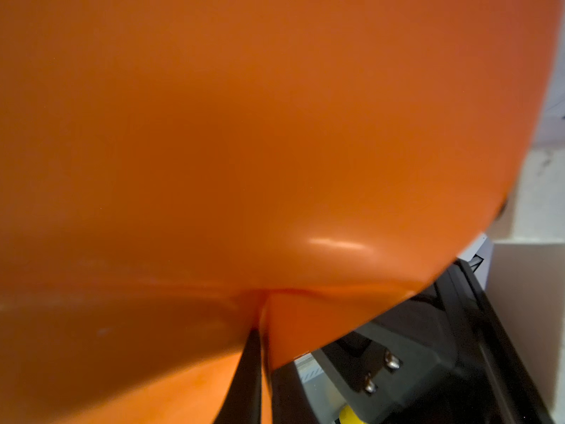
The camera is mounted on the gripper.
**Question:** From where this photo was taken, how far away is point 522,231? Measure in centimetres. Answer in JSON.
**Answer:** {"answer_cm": 6.5}

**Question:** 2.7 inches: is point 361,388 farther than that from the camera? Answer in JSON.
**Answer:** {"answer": true}

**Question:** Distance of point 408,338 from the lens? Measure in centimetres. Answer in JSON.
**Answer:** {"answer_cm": 9.5}

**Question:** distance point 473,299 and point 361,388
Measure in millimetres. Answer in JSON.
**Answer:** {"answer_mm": 67}

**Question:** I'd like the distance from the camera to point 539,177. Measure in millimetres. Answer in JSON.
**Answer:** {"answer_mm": 65}

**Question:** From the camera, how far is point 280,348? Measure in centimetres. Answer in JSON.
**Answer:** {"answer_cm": 8.3}

